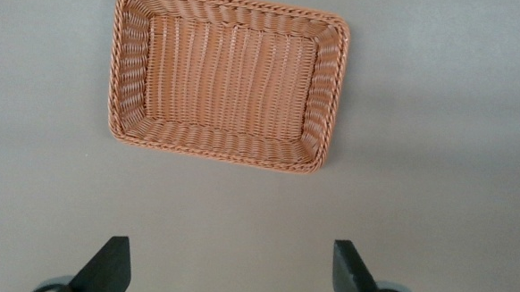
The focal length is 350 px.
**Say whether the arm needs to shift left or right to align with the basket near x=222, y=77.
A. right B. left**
B

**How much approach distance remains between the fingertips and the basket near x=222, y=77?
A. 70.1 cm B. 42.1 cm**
B

